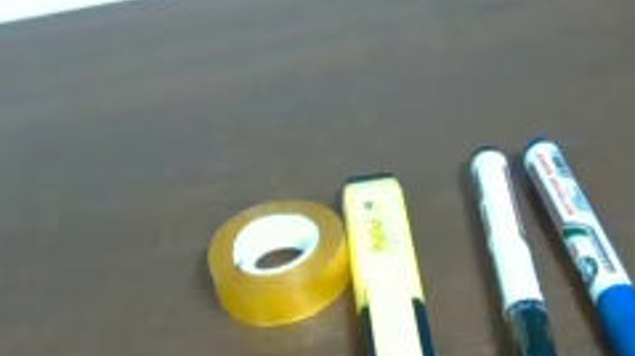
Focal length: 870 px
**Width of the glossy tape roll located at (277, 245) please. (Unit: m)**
0.053

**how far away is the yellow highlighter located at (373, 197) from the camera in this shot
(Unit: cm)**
36.2

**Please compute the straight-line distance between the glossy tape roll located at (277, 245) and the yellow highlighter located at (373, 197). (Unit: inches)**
1.8

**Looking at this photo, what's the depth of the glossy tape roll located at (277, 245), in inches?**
13.7

